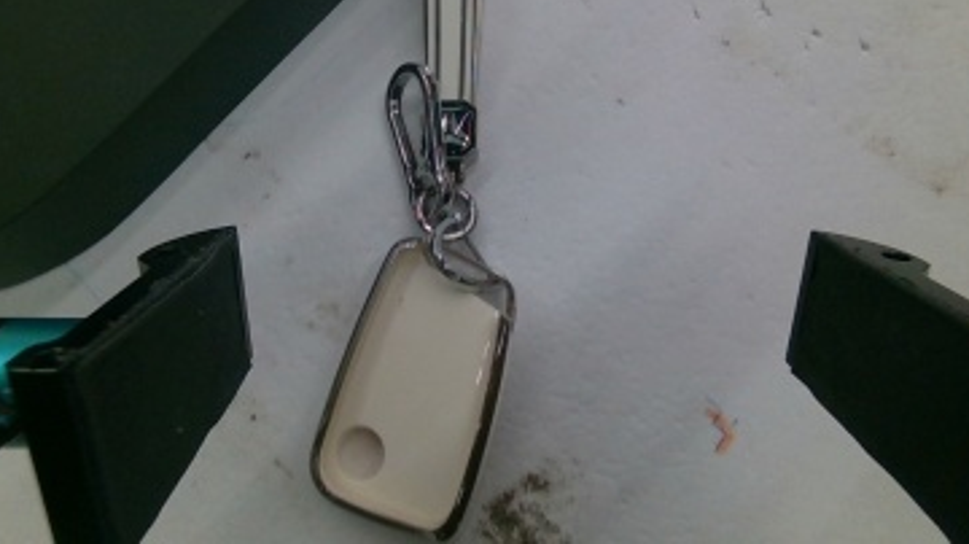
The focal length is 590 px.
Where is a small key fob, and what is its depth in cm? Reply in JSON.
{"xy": [410, 405], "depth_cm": 14.7}
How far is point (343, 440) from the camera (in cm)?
14.4
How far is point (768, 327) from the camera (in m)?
0.156
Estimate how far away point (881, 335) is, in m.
0.078
